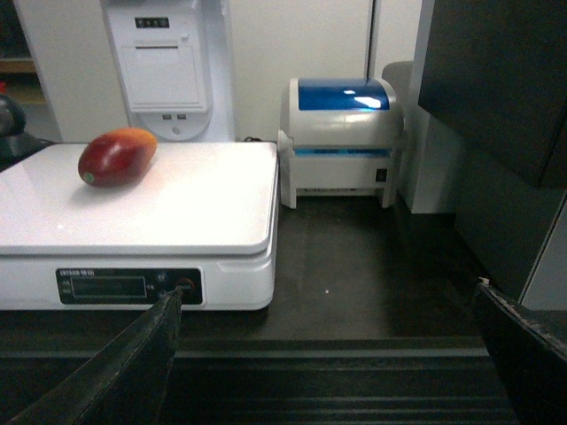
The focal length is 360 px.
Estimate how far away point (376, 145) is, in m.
0.503
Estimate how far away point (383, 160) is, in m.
0.513
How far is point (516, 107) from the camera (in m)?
0.252
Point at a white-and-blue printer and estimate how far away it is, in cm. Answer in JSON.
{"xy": [341, 142], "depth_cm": 50.1}
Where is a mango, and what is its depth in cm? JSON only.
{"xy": [118, 157], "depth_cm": 38.3}
